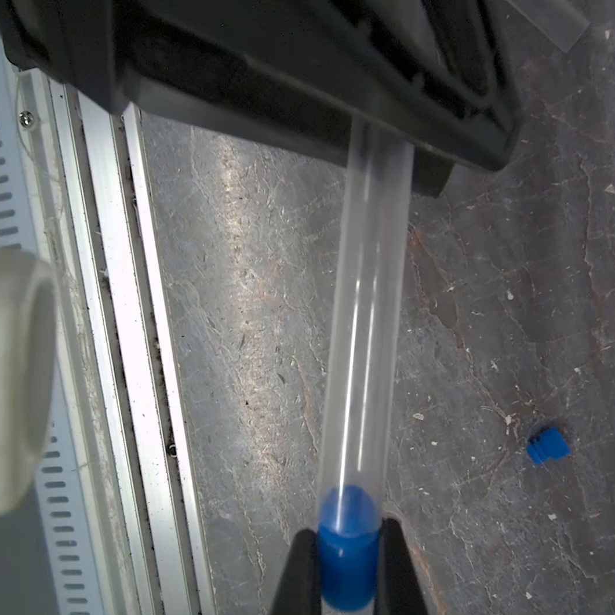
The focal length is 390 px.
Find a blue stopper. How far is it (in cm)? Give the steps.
Location: (346, 568)
Edges: (317, 547), (378, 549)
Size in the image = sqrt((378 - 317)**2 + (549 - 547)**2) = 61 px
Physical size ~ 1.3 cm
Depth = focal length * physical size / size in the image = 390 * 1.3 / 61 = 8.3 cm
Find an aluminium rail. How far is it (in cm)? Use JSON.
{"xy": [125, 362], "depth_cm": 27.5}
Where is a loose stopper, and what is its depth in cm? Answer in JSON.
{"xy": [546, 447], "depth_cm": 23.2}
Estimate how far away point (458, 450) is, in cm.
24.9
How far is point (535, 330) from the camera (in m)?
0.235
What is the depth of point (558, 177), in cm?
22.4
